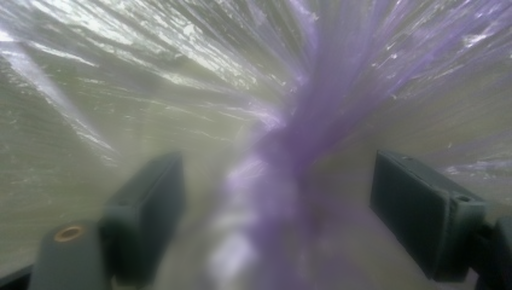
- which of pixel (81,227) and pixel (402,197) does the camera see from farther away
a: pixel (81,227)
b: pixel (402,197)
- b
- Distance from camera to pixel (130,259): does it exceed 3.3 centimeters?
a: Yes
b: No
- a
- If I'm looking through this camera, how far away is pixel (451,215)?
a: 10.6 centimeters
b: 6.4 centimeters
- b
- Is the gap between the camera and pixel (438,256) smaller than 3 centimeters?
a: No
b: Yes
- a
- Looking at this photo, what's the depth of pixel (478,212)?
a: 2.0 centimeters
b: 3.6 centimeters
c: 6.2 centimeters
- c
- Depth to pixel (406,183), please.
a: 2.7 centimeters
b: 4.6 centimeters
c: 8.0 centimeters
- c
